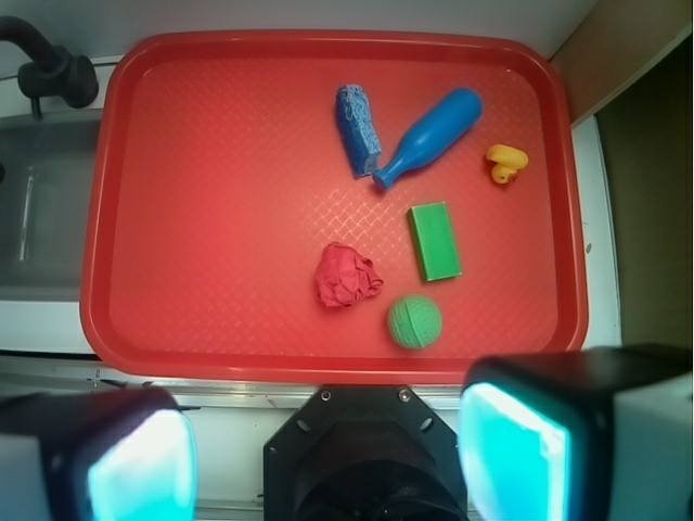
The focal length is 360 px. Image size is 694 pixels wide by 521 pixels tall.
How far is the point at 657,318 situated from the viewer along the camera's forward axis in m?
0.272

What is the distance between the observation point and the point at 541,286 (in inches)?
11.97

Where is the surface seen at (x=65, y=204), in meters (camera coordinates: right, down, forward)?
(-0.242, -0.056, 0.313)

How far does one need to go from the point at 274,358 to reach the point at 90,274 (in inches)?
6.44

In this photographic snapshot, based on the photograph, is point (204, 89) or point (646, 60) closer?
point (646, 60)

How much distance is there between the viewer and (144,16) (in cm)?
29.5

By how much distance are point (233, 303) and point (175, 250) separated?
0.068m

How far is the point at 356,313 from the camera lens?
0.296m

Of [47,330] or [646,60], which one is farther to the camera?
[47,330]

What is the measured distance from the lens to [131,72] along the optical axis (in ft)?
1.017

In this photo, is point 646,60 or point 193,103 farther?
point 193,103

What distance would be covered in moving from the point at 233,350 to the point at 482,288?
0.703ft

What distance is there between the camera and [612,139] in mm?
313

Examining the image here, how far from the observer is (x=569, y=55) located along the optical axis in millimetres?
300

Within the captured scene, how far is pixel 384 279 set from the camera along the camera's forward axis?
300mm

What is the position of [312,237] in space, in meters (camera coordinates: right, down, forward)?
(-0.014, -0.024, 0.303)

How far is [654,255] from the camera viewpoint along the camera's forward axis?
27.4cm

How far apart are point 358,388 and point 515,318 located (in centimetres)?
14.8

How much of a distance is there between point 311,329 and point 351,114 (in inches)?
7.12

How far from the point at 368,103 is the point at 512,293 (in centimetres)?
20.3

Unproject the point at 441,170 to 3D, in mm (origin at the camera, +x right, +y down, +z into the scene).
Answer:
(99, -84, 313)
